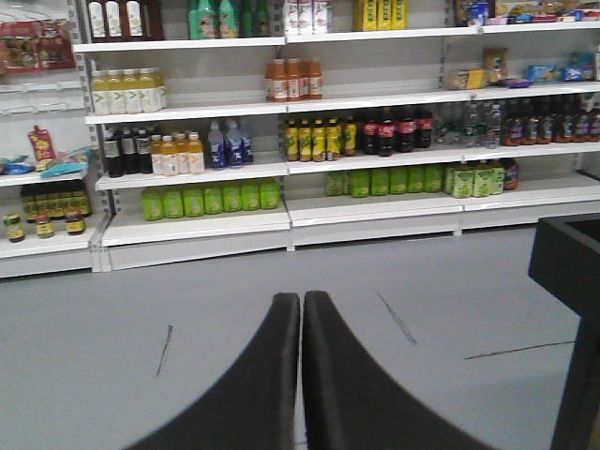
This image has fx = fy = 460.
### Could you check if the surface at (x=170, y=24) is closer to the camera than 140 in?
yes

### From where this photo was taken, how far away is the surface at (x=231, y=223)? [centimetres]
228.5

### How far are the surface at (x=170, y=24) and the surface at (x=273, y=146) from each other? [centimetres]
77.6

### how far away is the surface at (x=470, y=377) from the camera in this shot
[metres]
1.442

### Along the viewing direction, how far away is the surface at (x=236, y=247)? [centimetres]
226.2

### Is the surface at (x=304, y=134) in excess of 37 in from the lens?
yes

